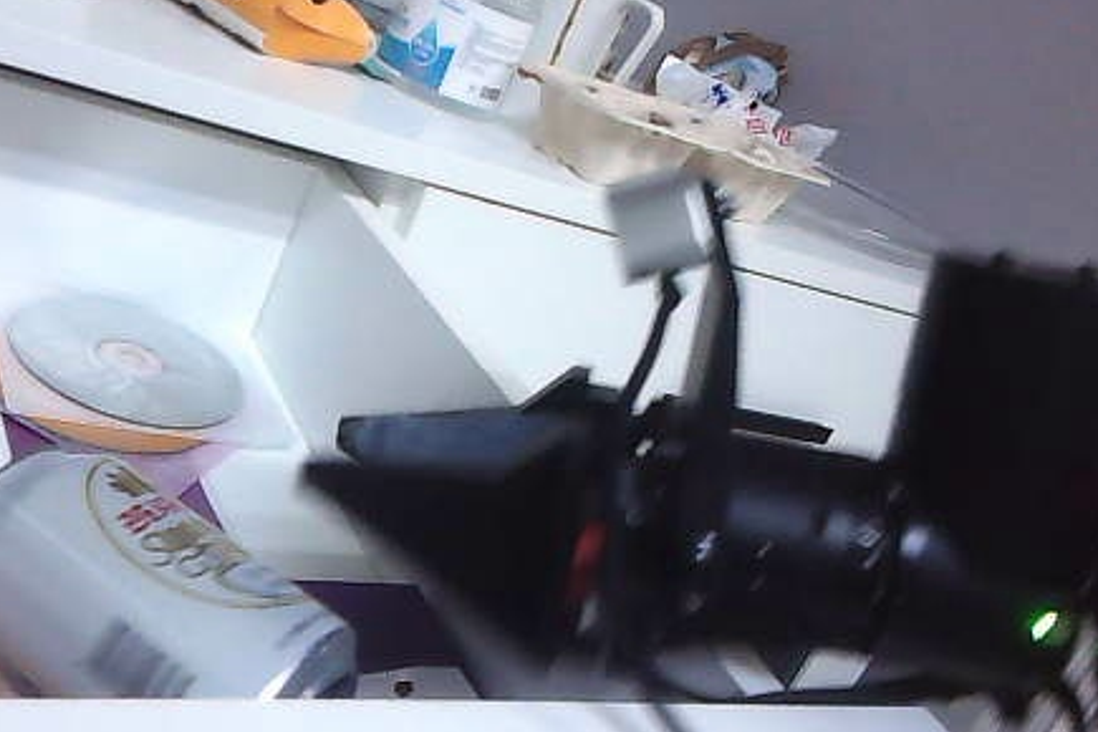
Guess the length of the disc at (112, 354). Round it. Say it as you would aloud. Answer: Eleven centimetres
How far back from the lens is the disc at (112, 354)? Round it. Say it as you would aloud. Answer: Fifty-seven centimetres
